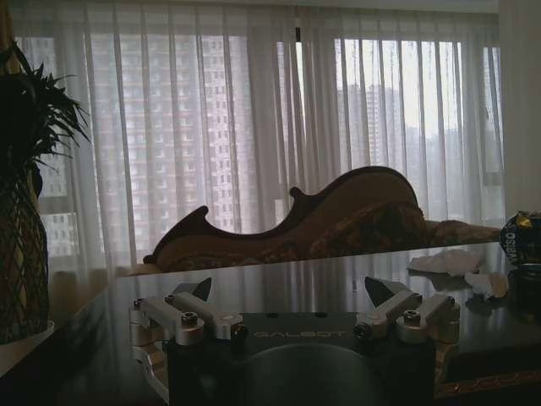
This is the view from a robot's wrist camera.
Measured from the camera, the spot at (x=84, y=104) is 2.30 meters away.
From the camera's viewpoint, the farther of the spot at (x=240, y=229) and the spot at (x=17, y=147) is the spot at (x=240, y=229).
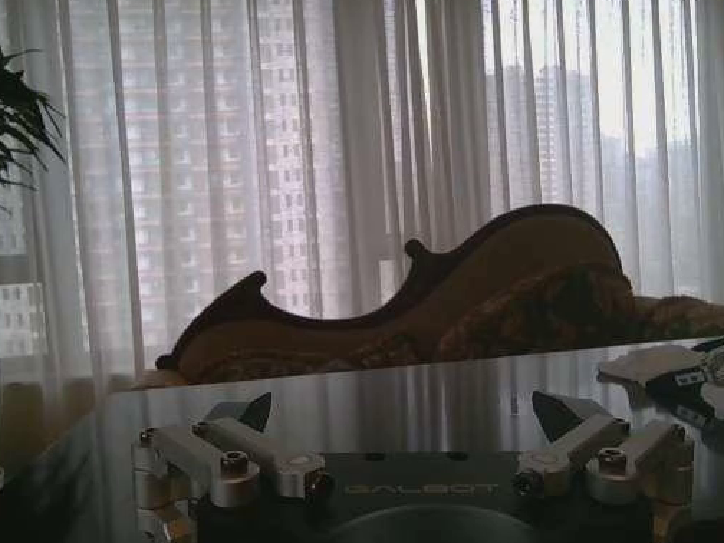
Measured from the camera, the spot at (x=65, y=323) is 2.38 meters away.
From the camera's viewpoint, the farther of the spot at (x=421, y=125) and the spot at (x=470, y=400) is the spot at (x=421, y=125).
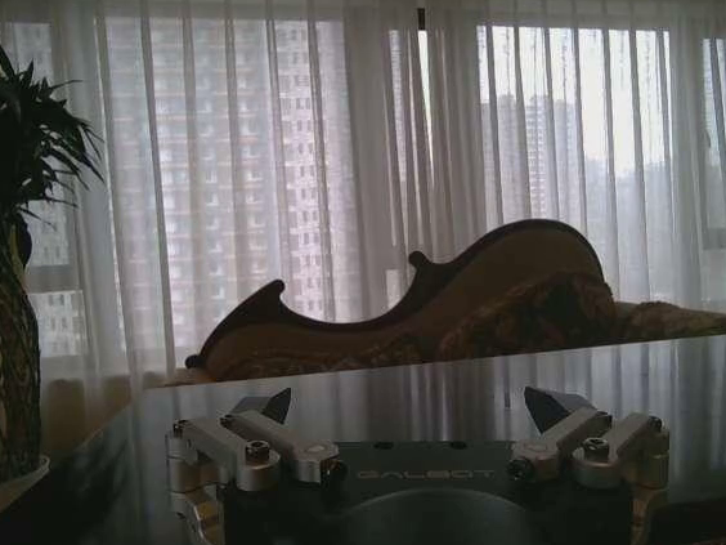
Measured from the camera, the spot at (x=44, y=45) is 2.34 meters away.
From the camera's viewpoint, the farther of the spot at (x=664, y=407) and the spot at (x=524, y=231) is the spot at (x=524, y=231).
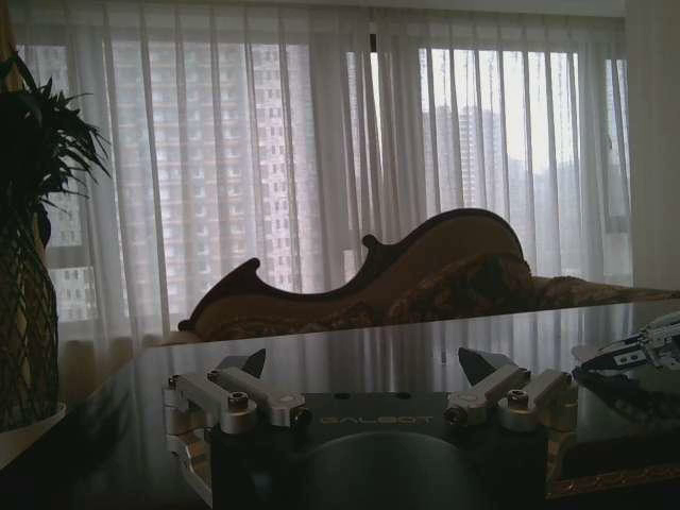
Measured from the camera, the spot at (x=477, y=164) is 2.72 meters away.
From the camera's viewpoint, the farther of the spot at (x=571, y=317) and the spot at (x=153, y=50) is the spot at (x=153, y=50).
